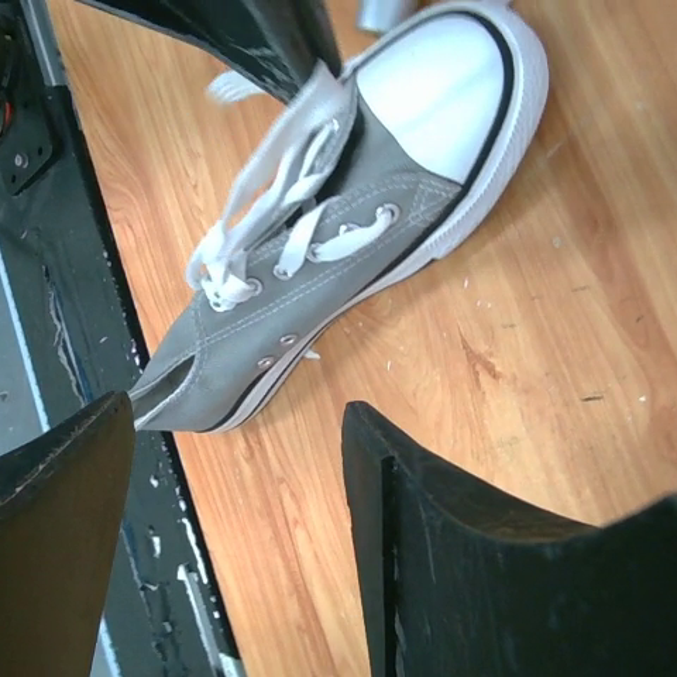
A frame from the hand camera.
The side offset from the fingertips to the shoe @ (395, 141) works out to 59mm right.
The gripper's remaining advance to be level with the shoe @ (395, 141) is 127mm.
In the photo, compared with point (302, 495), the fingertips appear higher.
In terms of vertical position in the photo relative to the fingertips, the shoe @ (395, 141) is further up.
